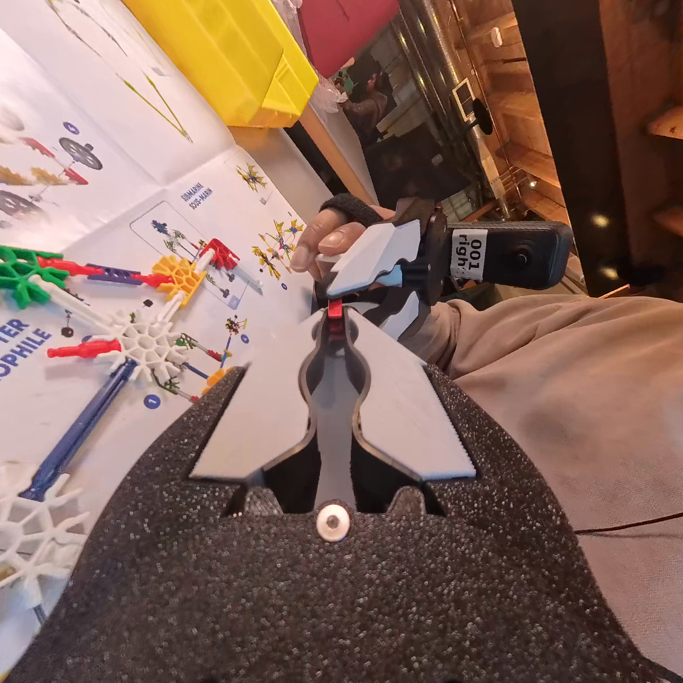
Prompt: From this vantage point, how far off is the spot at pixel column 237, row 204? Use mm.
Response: 268

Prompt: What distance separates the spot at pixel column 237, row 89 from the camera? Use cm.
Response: 29.9

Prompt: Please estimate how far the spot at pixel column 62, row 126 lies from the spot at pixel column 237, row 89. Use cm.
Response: 20.9

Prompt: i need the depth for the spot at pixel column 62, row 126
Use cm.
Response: 15.6

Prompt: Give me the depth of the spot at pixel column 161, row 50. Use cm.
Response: 28.3

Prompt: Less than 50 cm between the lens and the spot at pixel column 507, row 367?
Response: yes

